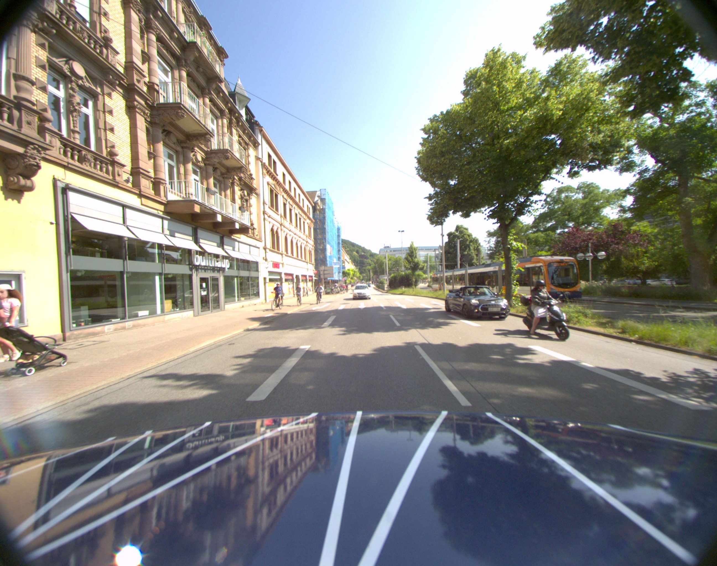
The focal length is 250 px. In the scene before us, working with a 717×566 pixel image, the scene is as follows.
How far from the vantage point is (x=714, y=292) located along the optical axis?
1414cm

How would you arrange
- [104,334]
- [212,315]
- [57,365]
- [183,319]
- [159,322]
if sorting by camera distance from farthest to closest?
[212,315], [183,319], [159,322], [104,334], [57,365]

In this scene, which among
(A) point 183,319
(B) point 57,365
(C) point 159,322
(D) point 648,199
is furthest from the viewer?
(D) point 648,199

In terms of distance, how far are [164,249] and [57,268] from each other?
3812mm

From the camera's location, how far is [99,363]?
590 cm

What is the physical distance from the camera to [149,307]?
424 inches

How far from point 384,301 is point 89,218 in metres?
17.2

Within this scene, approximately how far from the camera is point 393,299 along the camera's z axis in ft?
76.8

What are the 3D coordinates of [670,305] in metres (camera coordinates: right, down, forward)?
(17.30, 1.09, 14.04)

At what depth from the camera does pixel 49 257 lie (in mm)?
7169

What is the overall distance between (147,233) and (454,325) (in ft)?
41.7

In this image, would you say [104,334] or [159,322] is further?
[159,322]

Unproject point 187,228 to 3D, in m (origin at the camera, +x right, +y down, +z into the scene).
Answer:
(-8.54, -2.86, 12.50)

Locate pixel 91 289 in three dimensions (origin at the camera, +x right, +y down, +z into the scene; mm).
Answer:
(-17287, 255, 16247)

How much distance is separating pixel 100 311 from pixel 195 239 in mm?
8179

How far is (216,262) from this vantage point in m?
15.2

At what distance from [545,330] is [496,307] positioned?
9.27ft

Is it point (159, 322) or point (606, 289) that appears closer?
point (159, 322)

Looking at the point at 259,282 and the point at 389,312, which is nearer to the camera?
the point at 389,312

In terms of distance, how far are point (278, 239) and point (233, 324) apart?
17052 mm

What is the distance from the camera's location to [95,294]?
1644cm

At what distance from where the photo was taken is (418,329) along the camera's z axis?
8.82 m

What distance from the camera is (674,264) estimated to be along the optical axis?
36.0 meters
